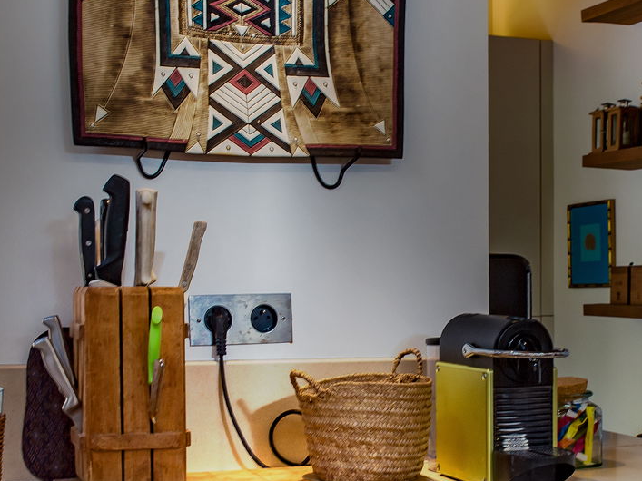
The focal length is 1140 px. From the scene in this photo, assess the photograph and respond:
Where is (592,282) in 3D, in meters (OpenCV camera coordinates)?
(1.18, 0.18, 4.83)

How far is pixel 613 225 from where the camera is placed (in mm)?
4711

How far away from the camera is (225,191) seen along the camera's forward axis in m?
2.04

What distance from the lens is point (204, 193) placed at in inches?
80.0

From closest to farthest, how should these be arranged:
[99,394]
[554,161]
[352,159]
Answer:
1. [99,394]
2. [352,159]
3. [554,161]

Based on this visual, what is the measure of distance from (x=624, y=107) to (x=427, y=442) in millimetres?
2950

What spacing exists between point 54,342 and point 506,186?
3.47 m

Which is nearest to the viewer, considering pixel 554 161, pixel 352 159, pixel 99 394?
pixel 99 394

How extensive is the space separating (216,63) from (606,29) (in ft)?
10.3

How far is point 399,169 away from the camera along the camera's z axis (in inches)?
84.2

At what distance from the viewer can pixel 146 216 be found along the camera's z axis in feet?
5.94

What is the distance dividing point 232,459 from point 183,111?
0.60 metres

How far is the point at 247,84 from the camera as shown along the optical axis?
203 centimetres

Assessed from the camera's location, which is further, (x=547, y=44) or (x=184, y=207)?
(x=547, y=44)

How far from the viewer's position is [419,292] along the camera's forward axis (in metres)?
2.14

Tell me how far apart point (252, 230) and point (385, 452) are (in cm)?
52

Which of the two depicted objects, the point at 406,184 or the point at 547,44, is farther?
the point at 547,44

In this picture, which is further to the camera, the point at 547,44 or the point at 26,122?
the point at 547,44

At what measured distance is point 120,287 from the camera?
1.77 m

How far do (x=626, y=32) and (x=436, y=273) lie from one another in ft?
9.36

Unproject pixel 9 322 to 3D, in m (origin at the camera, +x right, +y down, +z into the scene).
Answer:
(-0.49, 0.13, 1.94)

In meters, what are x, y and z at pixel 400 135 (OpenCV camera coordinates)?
(0.15, -0.19, 2.11)

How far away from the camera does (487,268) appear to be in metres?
2.16
